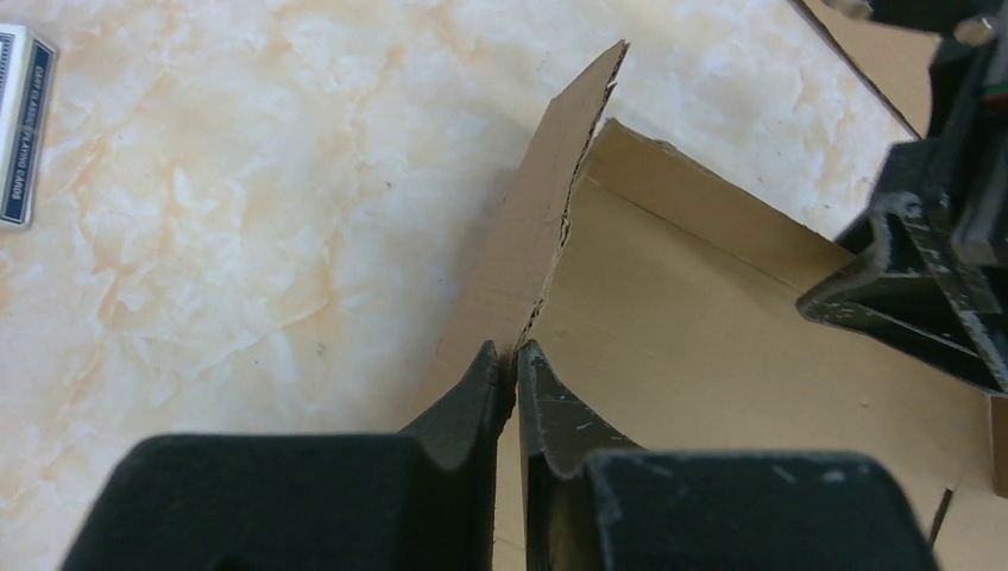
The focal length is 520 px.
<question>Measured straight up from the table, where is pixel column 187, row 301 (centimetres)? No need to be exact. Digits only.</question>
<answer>0</answer>
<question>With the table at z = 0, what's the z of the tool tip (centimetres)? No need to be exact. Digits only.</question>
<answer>11</answer>
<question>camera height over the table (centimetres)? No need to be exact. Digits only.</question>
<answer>26</answer>
